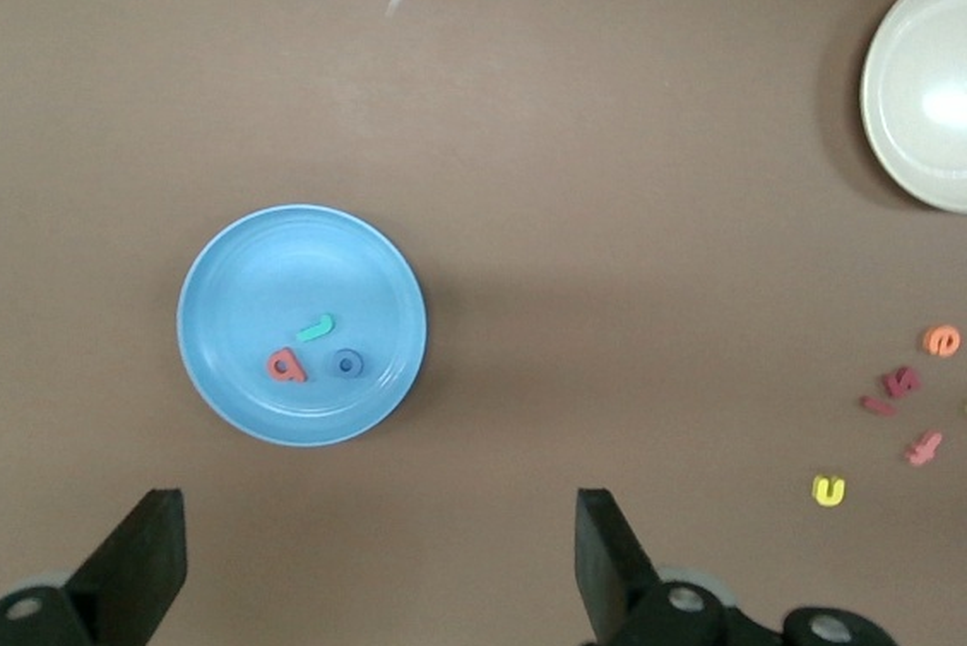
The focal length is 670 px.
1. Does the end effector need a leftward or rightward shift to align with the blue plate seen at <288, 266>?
Easy: left.
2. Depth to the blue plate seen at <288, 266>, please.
It's about 0.544 m away.
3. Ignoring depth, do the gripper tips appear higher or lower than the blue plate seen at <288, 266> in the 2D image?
The gripper tips are lower in the 2D image.
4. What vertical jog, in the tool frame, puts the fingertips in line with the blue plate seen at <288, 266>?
That's 0.017 m up, gripper frame.
